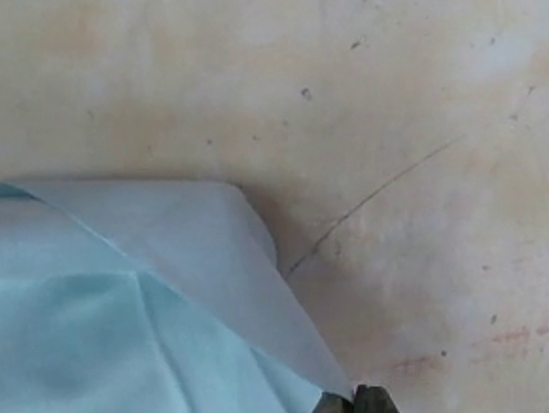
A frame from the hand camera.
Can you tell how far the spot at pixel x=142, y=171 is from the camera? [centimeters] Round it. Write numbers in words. twenty centimetres
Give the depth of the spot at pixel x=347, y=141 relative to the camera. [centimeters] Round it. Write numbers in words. nineteen centimetres
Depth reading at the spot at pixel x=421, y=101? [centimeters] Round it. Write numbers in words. eighteen centimetres
